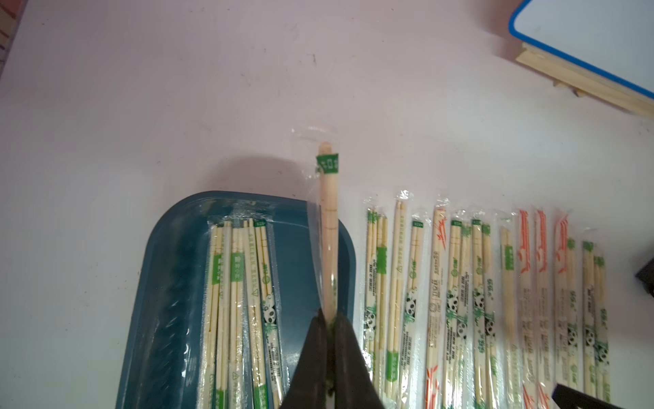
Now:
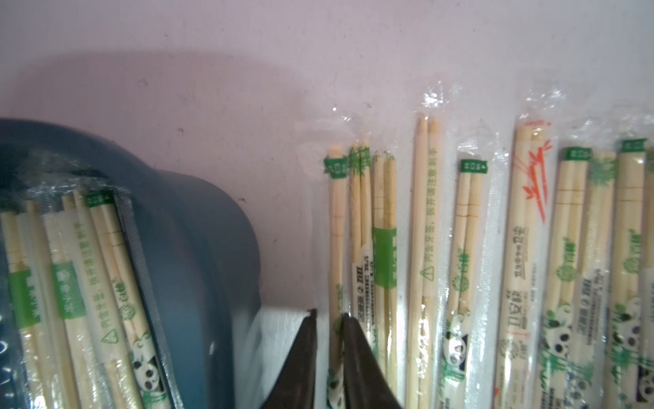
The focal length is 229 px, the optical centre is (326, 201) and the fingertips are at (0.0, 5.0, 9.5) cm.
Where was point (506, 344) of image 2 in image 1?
[432, 305]
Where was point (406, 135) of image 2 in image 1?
[391, 208]
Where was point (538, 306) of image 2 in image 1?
[444, 287]
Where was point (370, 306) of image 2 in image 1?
[374, 283]
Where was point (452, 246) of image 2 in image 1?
[409, 258]
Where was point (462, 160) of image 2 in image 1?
[413, 221]
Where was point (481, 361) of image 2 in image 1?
[422, 312]
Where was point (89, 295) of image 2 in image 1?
[249, 270]
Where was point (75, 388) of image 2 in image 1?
[230, 320]
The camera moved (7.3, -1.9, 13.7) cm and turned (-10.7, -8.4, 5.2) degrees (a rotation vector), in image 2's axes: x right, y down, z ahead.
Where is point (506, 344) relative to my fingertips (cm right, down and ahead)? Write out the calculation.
In image 1: (432, 305)
Lens distortion: small
Without the rotation = (432, 305) rotated by (10.7, 8.4, -5.2) degrees = (475, 252)
Parallax in y = 252 - 344 = -92 px
Pixels from centre = 252 - 201 = 51 px
Depth = (focal length * move down - pixels from centre * move ahead) / parallax = (229 * (-1.9) - 51 * 13.7) / (-92) = (-435.1 - 698.7) / (-92) = -1133.8 / (-92) = 12.3 cm
Right of the camera ≈ 9.7 cm
Down from the camera ≈ 7.2 cm
Offset = (right, down, depth) - fingertips = (9.7, 7.2, 12.3) - (0.0, 5.0, 9.5) = (9.7, 2.2, 2.8) cm
Would the fingertips close on that exact spot? no
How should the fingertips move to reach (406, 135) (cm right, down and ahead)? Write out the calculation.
In image 1: (391, 208)
Lens distortion: small
Without the rotation = (391, 208) rotated by (10.7, 8.4, -5.2) degrees = (429, 156)
Parallax in x = 429 - 406 = 23 px
Pixels from centre = 429 - 326 = 103 px
Depth = (focal length * move right - pixels from centre * move ahead) / parallax = (229 * 7.3 - 103 * 13.7) / 23 = (1671.7 - 1411.1) / 23 = 260.6 / 23 = 11.3 cm
Right of the camera ≈ 3.9 cm
Down from the camera ≈ -3.1 cm
Offset = (right, down, depth) - fingertips = (3.9, -3.1, 11.3) - (0.0, 5.0, 9.5) = (3.9, -8.1, 1.8) cm
Would the fingertips close on that exact spot? no
